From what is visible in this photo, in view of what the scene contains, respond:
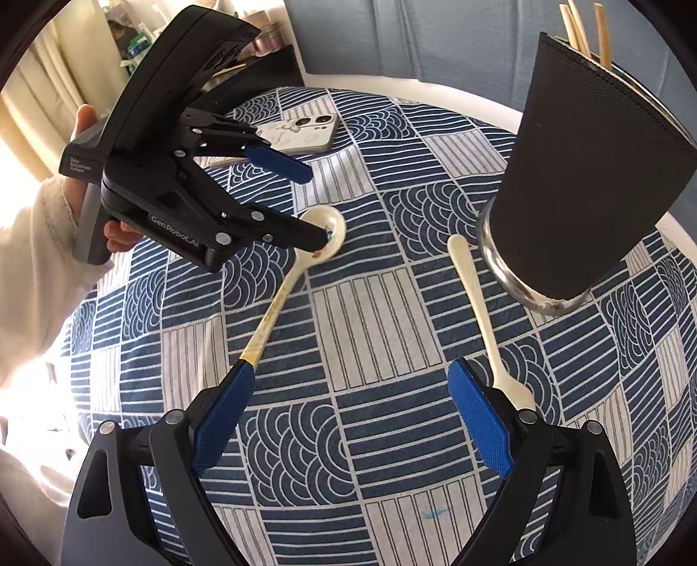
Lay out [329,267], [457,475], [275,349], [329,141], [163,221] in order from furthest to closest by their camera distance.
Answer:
[329,141] > [329,267] > [275,349] > [457,475] > [163,221]

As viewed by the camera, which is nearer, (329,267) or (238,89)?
(329,267)

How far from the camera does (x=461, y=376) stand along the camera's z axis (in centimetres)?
10.0

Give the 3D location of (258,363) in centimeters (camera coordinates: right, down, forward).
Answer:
(-6.2, 5.2, 17.7)

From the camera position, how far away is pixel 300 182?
214 millimetres

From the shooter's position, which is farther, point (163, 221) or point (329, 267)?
point (329, 267)

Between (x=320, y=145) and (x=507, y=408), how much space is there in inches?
10.90

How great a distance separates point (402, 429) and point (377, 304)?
0.278 feet

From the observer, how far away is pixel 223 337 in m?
0.189

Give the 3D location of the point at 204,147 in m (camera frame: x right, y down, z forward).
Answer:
(-0.095, -0.094, 0.142)

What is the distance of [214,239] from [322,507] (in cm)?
16.9

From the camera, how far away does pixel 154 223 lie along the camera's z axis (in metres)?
0.094

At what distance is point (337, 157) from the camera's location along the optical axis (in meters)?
0.250

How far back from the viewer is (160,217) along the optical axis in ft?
0.305

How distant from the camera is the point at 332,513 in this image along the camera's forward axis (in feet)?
0.417

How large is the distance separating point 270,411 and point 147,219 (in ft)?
0.453

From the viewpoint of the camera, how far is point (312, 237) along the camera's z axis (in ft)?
0.528
